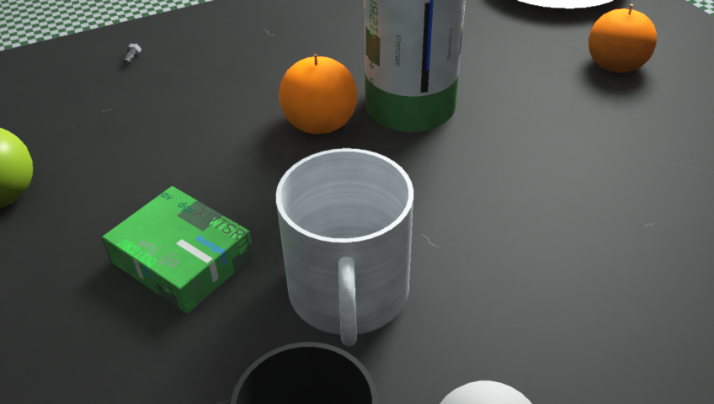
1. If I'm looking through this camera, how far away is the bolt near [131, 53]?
roughly 76.1 centimeters
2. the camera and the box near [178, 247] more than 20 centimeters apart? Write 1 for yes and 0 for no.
1
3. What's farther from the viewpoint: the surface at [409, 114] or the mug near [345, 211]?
the surface at [409, 114]
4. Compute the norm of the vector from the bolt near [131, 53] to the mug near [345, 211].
roughly 35.7 centimeters
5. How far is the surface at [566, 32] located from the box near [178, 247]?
roughly 49.9 centimeters
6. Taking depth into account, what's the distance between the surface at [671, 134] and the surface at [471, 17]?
roughly 26.9 centimeters
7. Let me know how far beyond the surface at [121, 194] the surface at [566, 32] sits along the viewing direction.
roughly 17.8 centimeters
